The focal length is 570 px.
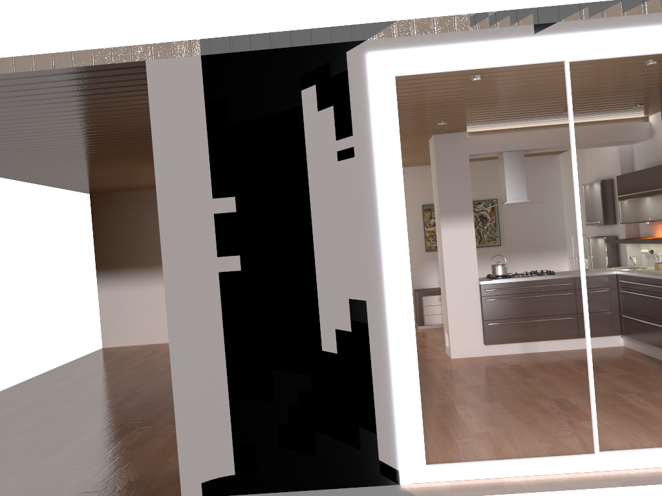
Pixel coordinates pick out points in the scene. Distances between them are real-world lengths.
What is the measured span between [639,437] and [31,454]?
15.0 ft

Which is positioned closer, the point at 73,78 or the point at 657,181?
the point at 73,78

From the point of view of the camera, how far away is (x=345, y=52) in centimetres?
346

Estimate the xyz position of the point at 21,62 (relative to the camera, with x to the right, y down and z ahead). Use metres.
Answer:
(-1.91, -1.14, 3.53)

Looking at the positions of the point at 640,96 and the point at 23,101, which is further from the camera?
the point at 640,96

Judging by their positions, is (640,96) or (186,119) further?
(640,96)

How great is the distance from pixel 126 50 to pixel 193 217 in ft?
3.64

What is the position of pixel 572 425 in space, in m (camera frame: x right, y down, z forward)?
(1.80, 1.32, 4.27)

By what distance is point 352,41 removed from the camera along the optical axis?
3.46 meters

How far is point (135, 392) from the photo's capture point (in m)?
6.43

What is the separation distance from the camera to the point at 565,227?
969 cm

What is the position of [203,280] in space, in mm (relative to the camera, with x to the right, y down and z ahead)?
(-781, 200, 3507)

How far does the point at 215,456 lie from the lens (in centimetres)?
351

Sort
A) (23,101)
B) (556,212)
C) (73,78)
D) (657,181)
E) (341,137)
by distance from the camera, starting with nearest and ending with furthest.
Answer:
(341,137), (73,78), (23,101), (657,181), (556,212)

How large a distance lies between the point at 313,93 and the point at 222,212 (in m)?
0.91

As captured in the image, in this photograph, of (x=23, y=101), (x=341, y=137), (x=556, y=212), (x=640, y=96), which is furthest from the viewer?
(x=556, y=212)

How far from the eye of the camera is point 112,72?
3682 mm

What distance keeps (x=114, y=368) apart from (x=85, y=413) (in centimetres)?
237

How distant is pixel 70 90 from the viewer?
398 centimetres

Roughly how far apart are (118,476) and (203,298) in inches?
60.1

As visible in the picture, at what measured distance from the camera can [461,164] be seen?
22.5 feet

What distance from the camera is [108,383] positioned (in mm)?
7025

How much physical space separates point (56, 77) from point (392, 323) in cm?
265
